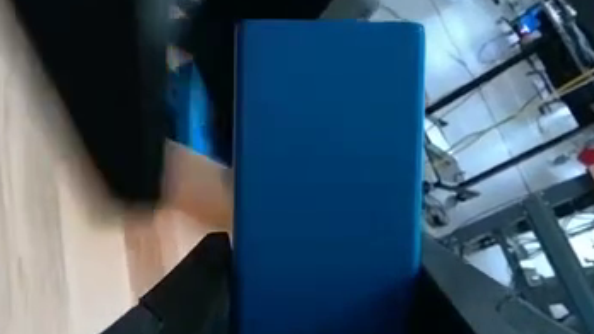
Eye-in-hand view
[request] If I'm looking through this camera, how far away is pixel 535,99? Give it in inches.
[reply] 137 inches
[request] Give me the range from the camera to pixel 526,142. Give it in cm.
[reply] 346 centimetres
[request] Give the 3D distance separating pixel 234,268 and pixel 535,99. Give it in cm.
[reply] 371 centimetres
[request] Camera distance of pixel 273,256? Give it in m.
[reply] 0.09 metres
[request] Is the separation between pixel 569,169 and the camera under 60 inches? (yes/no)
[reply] no
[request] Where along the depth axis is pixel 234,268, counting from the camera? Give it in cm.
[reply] 9 centimetres
